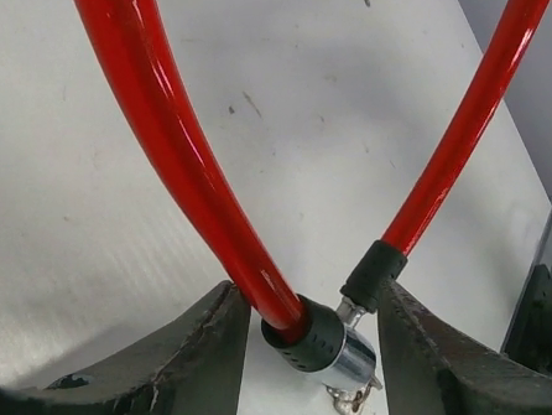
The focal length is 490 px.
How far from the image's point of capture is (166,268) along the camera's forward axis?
17.9cm

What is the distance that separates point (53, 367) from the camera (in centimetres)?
14.2

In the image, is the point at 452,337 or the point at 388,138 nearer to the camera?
the point at 452,337

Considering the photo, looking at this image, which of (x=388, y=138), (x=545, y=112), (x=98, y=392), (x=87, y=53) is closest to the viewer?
(x=98, y=392)

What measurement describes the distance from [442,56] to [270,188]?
0.344 m

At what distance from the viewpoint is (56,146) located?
166 millimetres

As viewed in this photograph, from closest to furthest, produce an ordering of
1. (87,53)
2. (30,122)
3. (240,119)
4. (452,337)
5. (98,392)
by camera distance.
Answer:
(98,392)
(452,337)
(30,122)
(87,53)
(240,119)

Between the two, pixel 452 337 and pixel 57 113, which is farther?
pixel 57 113

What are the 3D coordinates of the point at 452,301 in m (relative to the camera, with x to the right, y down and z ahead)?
(0.123, 0.066, 0.328)

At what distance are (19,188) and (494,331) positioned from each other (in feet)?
1.117

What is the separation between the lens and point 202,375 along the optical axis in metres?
0.091

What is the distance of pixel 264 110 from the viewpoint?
0.252m

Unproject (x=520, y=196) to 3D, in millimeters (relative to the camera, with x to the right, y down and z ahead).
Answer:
(277, -13, 530)

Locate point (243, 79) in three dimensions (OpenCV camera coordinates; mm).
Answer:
(-16, -64, 248)

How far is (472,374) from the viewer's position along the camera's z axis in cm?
7.3

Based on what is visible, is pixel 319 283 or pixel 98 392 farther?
pixel 319 283

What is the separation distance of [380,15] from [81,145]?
12.32 inches

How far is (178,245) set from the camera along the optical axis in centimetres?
18.6

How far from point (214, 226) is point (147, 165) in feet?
0.291

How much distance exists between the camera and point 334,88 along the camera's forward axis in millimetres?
311

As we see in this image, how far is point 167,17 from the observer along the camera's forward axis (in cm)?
22.6

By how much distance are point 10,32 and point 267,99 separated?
0.121m

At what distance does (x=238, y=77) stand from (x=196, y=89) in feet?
0.105
